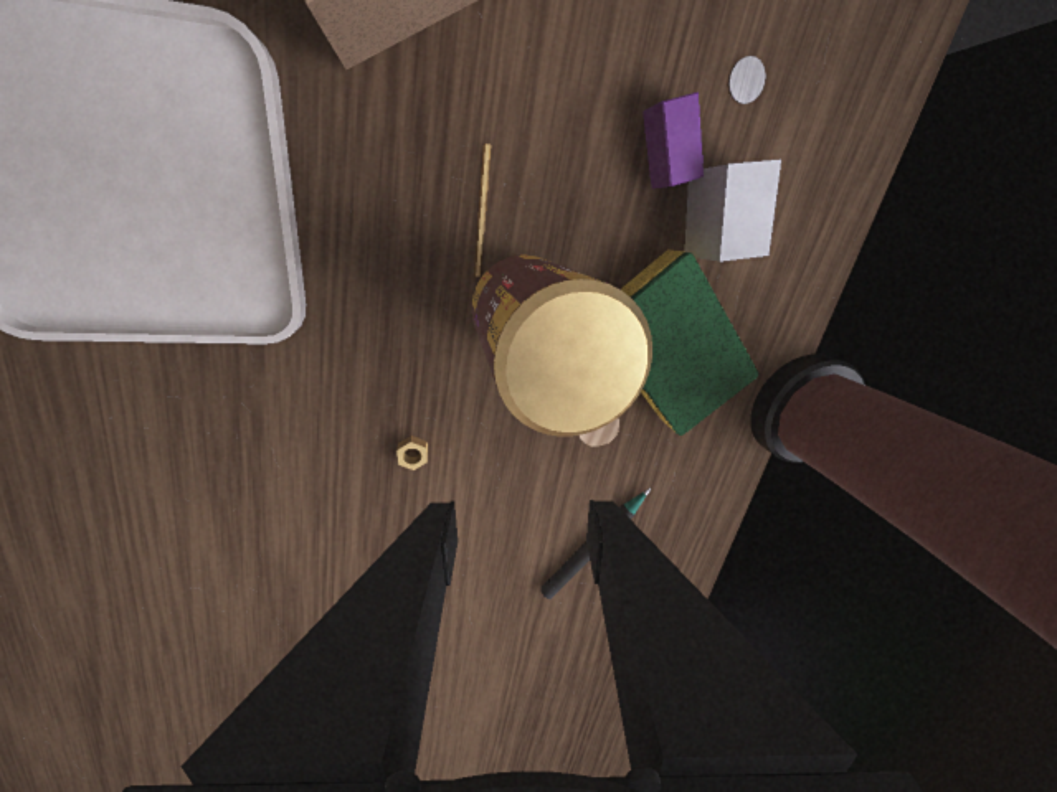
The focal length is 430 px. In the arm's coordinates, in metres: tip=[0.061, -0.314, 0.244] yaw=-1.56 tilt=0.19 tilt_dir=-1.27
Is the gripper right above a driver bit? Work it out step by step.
Driver bit: at (483, 208)
Going straight down, the gripper lands at: (476, 362)
Gap right in the image ≈ 0.007 m
Gap up in the image ≈ 0.095 m
Image right, in the arm's axes = (cos(yaw), sin(yaw)) = (cos(-1.56), sin(-1.56)) = (0.011, -1.000)
Image up, in the arm's axes = (-sin(yaw), cos(yaw)) = (1.000, 0.011)
Move = gap right × image right + gap up × image up = 0.007 × (0.011, -1.000) + 0.095 × (1.000, 0.011) = (0.095, -0.006) m
Target = tip + move = (0.061, -0.314) + (0.095, -0.006) = (0.156, -0.320) m
Length of the move = √(0.095² + (-0.006)²) = 0.095 m
Lined up (within 0.02 m)? 0.095 ≥ 0.02, so no
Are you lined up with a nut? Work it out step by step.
Nut: at (408, 459)
Going straight down, the gripper lands at: (476, 362)
Gap right in the image ≈ -0.051 m
Gap up in the image ≈ -0.066 m
Image right, in the arm's axes = (cos(yaw), sin(yaw)) = (cos(-1.56), sin(-1.56)) = (0.011, -1.000)
Image up, in the arm's axes = (-sin(yaw), cos(yaw)) = (1.000, 0.011)
Move = gap right × image right + gap up × image up = -0.051 × (0.011, -1.000) + (-0.066) × (1.000, 0.011) = (-0.067, 0.050) m
Target = tip + move = (0.061, -0.314) + (-0.067, 0.050) = (-0.006, -0.264) m
Length of the move = √((-0.067)² + 0.050²) = 0.084 m
Lined up (within 0.02 m)? 0.084 ≥ 0.02, so no
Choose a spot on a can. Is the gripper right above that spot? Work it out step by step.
Can: at (560, 345)
Going straight down, the gripper lands at: (476, 362)
Gap right in the image ≈ 0.023 m
Gap up in the image ≈ 0.045 m
Image right, in the arm's axes = (cos(yaw), sin(yaw)) = (cos(-1.56), sin(-1.56)) = (0.011, -1.000)
Image up, in the arm's axes = (-sin(yaw), cos(yaw)) = (1.000, 0.011)
Move = gap right × image right + gap up × image up = 0.023 × (0.011, -1.000) + 0.045 × (1.000, 0.011) = (0.045, -0.023) m
Target = tip + move = (0.061, -0.314) + (0.045, -0.023) = (0.106, -0.337) m
Length of the move = √(0.045² + (-0.023)²) = 0.051 m
Lined up (within 0.02 m)? 0.051 ≥ 0.02, so no
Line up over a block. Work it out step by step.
Block: at (674, 141)
Going straight down, the gripper lands at: (476, 362)
Gap right in the image ≈ 0.112 m
Gap up in the image ≈ 0.130 m
Image right, in the arm's axes = (cos(yaw), sin(yaw)) = (cos(-1.56), sin(-1.56)) = (0.011, -1.000)
Image up, in the arm's axes = (-sin(yaw), cos(yaw)) = (1.000, 0.011)
Move = gap right × image right + gap up × image up = 0.112 × (0.011, -1.000) + 0.130 × (1.000, 0.011) = (0.131, -0.111) m
Target = tip + move = (0.061, -0.314) + (0.131, -0.111) = (0.192, -0.425) m
Length of the move = √(0.131² + (-0.111)²) = 0.172 m
Lined up before the move (within 0.02 m)? 0.172 ≥ 0.02, so no
